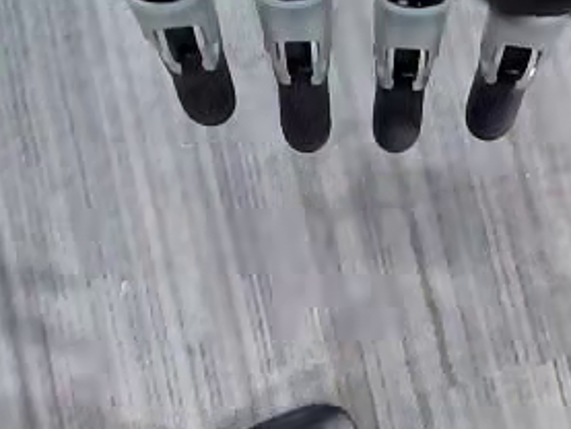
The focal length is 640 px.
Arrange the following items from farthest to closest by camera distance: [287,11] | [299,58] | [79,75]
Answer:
1. [79,75]
2. [299,58]
3. [287,11]

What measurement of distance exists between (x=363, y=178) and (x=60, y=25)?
1.040 feet

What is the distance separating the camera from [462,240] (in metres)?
0.627

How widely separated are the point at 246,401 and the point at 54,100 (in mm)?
329

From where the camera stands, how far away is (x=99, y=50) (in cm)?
64.9

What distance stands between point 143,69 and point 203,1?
0.532 metres

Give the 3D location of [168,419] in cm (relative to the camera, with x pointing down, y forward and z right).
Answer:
(18.4, 57.5, -10.4)

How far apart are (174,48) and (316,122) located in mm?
55

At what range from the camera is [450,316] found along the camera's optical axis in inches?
24.01

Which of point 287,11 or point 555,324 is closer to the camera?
point 287,11

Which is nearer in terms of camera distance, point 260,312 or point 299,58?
point 299,58

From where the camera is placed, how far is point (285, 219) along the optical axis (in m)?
0.620

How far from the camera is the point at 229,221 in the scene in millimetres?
617

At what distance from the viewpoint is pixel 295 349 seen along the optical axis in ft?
1.947

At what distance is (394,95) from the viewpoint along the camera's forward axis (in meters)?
0.185

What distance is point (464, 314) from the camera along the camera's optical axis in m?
0.611

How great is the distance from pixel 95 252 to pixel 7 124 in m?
0.142

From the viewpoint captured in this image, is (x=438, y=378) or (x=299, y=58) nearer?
(x=299, y=58)

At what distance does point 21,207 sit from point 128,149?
107 millimetres

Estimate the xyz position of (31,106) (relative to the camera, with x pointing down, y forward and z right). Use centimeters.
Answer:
(-9.6, 63.5, -22.9)

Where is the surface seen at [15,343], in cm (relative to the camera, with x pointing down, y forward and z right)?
(11.5, 58.6, -23.4)

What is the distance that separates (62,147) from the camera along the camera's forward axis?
627 millimetres

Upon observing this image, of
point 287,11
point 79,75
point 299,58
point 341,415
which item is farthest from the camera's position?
point 79,75
